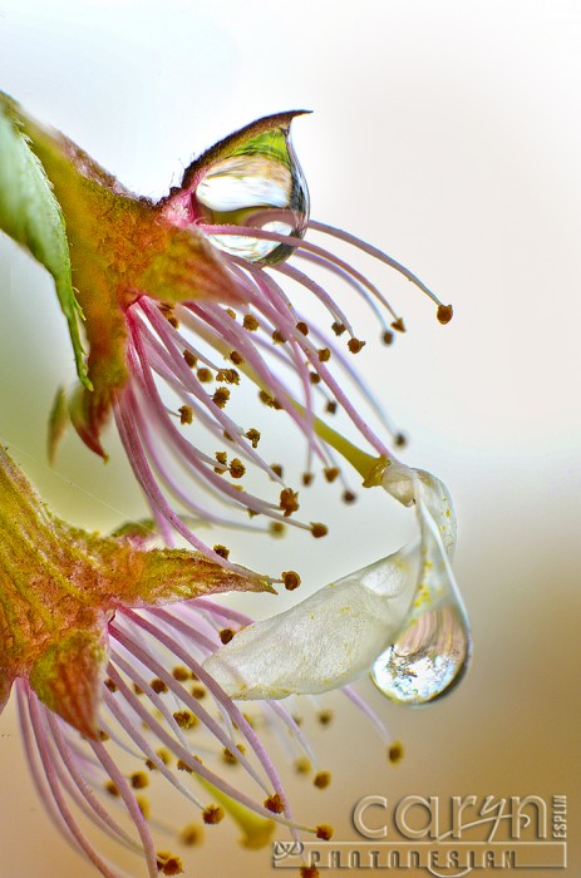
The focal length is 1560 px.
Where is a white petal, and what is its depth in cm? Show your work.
Location: (348, 610)
Opposite edges: (235, 698), (453, 519)
Span in the image = sqrt((453 - 235)^2 + (698 - 519)^2) = 282 px
Real span: about 1.0 cm
Depth = focal length * real span / span in the image = 1560 * 1.0 / 282 = 5.5 cm
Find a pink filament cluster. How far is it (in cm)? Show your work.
Location: (262, 369)
Opposite edges: (144, 492), (360, 241)
Span in the image = sqrt((360 - 144)^2 + (492 - 241)^2) = 331 px
Real span: about 1.4 cm
Depth = focal length * real span / span in the image = 1560 * 1.4 / 331 = 6.6 cm
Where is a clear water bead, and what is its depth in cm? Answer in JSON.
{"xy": [256, 195], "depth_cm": 6.4}
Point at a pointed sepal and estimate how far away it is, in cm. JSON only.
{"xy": [72, 679], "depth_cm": 5.9}
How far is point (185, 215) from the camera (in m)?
0.063
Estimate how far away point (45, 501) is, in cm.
6.1
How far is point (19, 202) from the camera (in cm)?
5.5
